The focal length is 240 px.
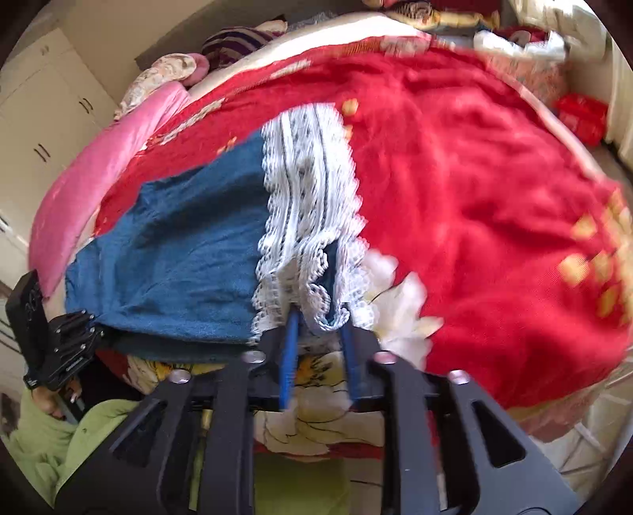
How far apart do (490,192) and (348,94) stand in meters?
0.19

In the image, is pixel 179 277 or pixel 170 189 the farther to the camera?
pixel 170 189

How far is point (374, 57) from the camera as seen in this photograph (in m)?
0.27

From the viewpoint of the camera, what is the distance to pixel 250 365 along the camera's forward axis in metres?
0.07

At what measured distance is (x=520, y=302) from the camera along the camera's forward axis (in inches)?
3.77

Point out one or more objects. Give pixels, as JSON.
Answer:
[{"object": "pink quilt", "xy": [99, 185]}]

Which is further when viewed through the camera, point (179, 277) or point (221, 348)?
point (179, 277)

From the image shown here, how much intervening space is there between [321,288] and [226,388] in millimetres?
62

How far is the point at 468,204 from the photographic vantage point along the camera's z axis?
13.8cm

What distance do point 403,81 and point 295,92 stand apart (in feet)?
0.55

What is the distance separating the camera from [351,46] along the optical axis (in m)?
0.36

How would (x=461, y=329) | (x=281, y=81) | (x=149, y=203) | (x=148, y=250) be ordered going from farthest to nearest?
(x=281, y=81)
(x=149, y=203)
(x=148, y=250)
(x=461, y=329)

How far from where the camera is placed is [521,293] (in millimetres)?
98

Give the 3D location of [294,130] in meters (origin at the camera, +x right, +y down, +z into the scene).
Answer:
(-0.018, -0.103, 0.181)

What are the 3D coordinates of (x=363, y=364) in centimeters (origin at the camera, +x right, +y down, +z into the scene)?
(1.6, 3.7, 7.7)

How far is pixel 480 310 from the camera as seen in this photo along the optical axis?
104 millimetres

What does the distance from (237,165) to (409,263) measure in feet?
0.51

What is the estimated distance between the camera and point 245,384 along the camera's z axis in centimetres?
6.4
